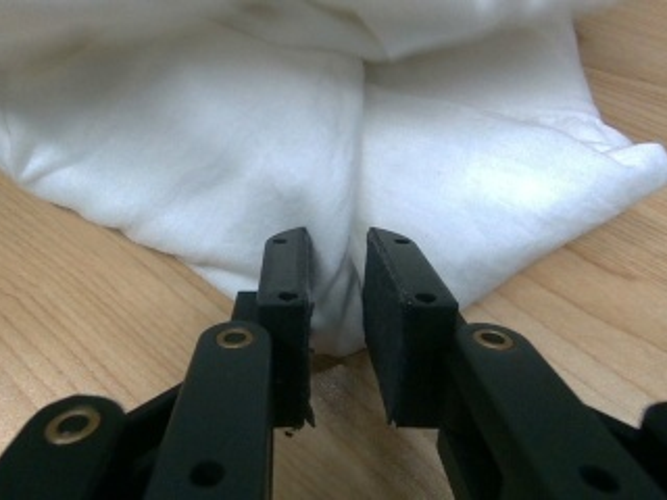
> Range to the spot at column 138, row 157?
11.6 cm.
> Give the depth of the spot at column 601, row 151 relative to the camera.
12.7 cm.
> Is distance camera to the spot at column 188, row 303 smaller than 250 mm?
Yes.
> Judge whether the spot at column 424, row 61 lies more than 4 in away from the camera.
Yes.
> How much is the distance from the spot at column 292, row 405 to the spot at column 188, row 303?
4.8 cm.
